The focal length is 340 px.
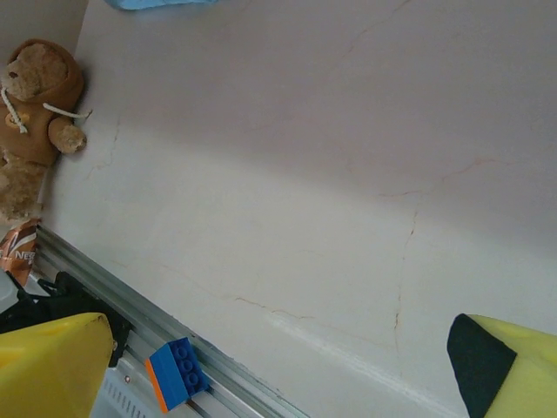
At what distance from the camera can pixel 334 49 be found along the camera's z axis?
1.133 ft

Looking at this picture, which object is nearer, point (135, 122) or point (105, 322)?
point (105, 322)

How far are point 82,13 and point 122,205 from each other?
1.364 ft

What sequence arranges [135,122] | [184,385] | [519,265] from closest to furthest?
[519,265] < [184,385] < [135,122]

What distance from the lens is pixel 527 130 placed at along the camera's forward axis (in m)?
0.254

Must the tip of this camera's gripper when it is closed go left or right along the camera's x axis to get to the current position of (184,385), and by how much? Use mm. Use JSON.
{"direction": "left", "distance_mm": 103}

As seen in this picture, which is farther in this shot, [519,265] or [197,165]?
[197,165]

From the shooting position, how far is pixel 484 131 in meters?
0.269

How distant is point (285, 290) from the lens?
0.349 meters

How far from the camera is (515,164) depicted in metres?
0.256

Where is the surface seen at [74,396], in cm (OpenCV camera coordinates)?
(-4.8, 4.4, 8.0)

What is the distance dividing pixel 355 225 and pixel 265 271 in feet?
0.357

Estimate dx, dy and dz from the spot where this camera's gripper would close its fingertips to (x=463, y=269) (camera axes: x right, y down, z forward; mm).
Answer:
(146, 14, 173)

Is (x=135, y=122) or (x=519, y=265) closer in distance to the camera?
(x=519, y=265)

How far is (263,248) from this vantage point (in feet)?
1.206

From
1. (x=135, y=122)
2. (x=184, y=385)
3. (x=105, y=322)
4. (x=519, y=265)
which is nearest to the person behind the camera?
(x=105, y=322)

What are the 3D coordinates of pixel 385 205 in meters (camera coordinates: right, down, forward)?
(0.097, -0.003, 0.304)

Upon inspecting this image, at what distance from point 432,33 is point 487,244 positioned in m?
0.186

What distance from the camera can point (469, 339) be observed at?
0.086 metres

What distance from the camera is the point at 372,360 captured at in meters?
0.297

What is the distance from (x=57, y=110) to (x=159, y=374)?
45.1 centimetres

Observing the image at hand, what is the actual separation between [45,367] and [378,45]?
0.345 m

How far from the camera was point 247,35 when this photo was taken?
40.9 cm

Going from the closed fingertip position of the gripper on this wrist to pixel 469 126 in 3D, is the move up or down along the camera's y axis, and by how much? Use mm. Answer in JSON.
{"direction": "up", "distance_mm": 100}

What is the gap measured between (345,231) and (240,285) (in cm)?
13.4

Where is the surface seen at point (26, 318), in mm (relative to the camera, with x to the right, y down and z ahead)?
(-307, 134, 415)

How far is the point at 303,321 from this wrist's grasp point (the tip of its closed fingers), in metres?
0.254
